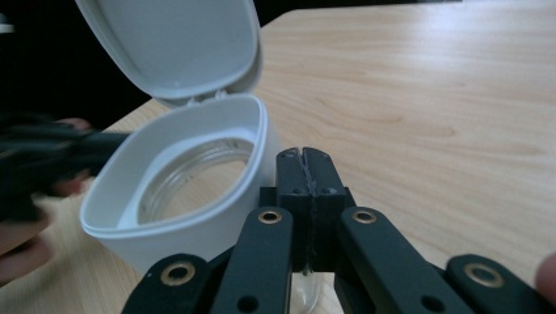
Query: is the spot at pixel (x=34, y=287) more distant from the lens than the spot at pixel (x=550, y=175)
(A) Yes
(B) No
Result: A
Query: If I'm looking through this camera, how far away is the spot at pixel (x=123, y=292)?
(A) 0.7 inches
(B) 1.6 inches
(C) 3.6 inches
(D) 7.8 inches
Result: D
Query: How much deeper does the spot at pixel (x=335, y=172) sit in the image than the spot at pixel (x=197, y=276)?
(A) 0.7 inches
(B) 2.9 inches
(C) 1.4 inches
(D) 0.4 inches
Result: C
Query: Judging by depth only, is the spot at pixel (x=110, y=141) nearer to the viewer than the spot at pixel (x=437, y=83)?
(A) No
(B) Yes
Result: B
